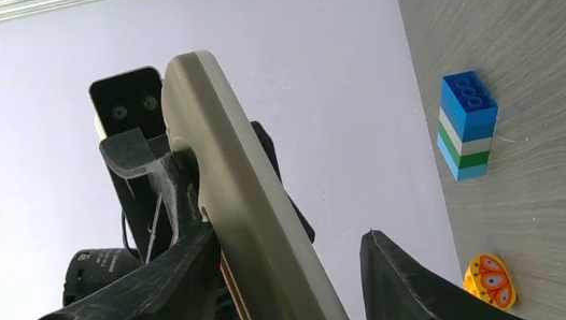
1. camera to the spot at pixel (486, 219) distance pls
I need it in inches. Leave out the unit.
20.1
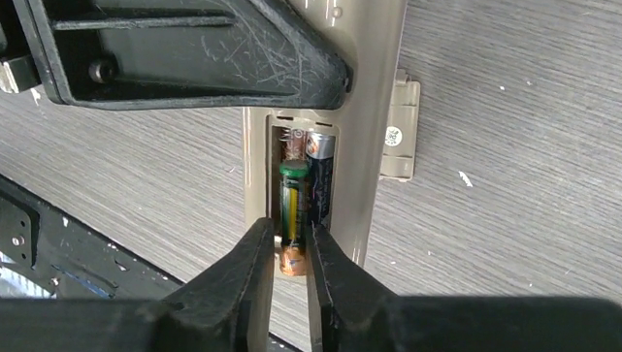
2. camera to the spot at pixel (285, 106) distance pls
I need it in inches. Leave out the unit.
4.7
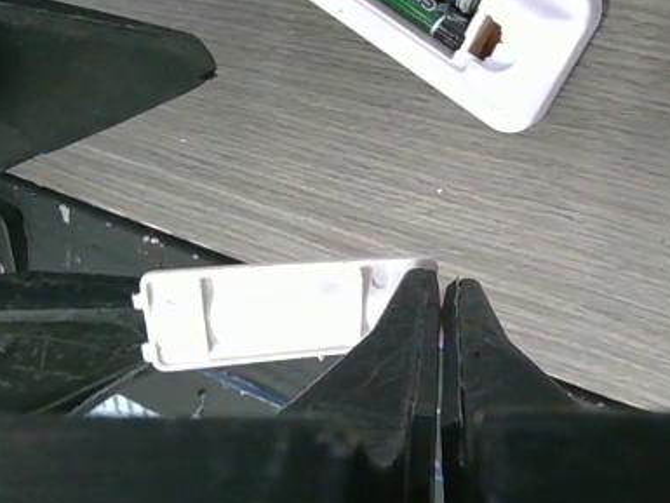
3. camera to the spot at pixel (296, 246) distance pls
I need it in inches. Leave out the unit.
11.9
